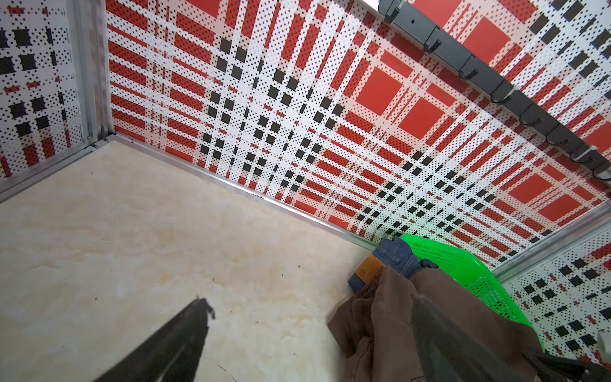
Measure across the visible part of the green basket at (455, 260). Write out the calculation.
True size ≈ 34.6 cm
Opposite edges: (414, 235), (518, 306)
Apparent size = √((518 − 414)² + (306 − 235)²) = 126 px
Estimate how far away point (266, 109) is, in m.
0.49
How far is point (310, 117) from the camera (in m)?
0.49
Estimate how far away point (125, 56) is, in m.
0.43
